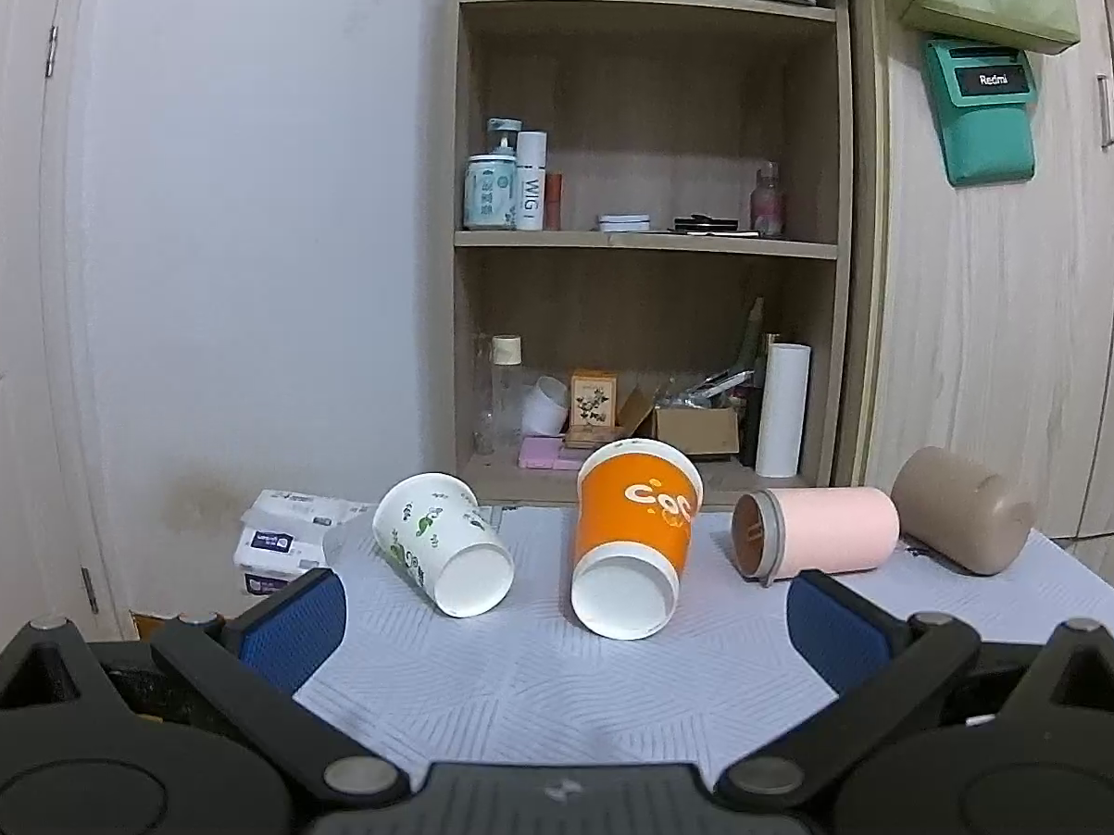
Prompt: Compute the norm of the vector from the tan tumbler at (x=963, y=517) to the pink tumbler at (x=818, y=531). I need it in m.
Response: 0.125 m

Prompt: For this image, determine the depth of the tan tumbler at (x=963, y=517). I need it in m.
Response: 0.442 m

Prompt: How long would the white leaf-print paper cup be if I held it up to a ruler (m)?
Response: 0.101 m

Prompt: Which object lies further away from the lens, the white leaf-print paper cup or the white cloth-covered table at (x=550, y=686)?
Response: the white leaf-print paper cup

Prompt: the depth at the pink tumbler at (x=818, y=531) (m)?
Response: 0.434 m

